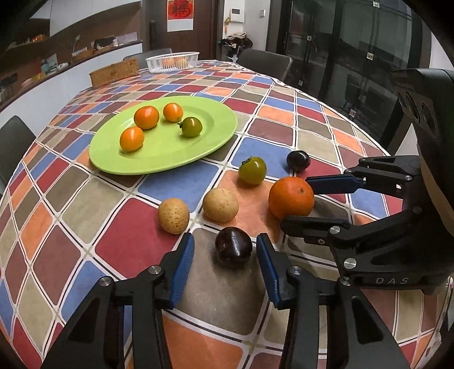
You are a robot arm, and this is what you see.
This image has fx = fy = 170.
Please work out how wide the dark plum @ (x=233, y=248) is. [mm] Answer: Maybe 26 mm.
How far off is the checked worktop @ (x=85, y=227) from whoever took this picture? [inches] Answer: The camera is 5 in from the checked worktop @ (x=85, y=227).
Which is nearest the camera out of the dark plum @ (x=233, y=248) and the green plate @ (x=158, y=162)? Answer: The closer one is the dark plum.
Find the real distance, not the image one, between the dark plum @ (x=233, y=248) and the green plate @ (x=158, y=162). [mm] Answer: Estimated: 115 mm.
